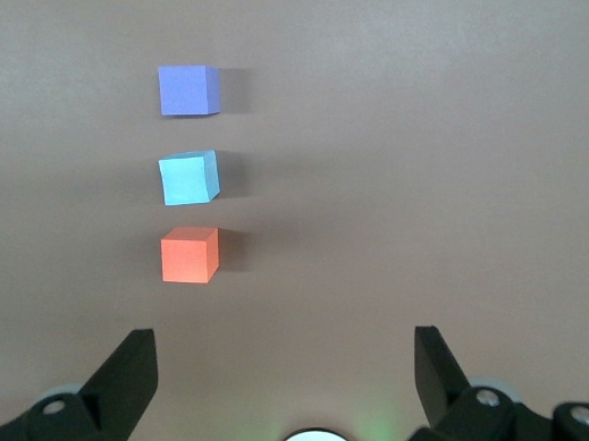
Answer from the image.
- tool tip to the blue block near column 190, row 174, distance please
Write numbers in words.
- Four hundred twenty millimetres.
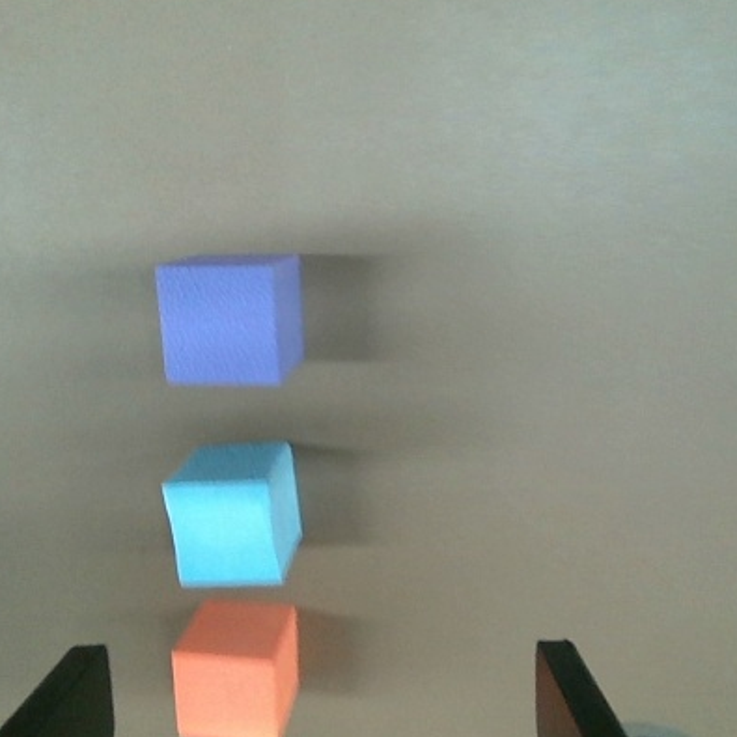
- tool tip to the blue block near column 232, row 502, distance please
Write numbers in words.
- Two hundred thirty-four millimetres.
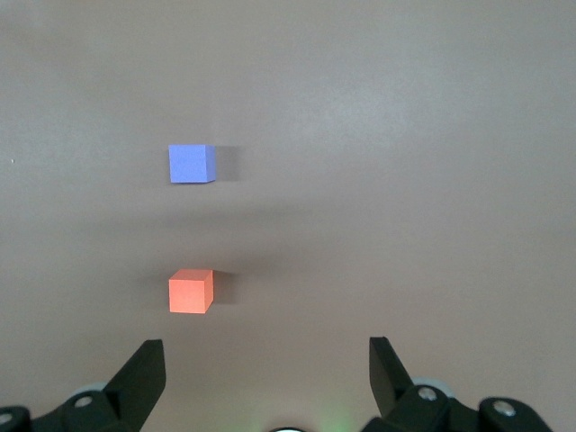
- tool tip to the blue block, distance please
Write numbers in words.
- Four hundred forty-six millimetres.
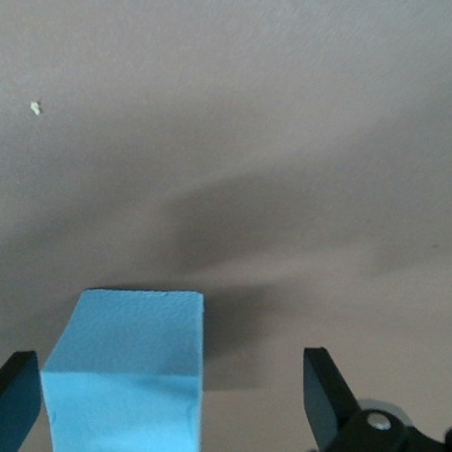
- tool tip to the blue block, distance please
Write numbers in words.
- Eighteen millimetres.
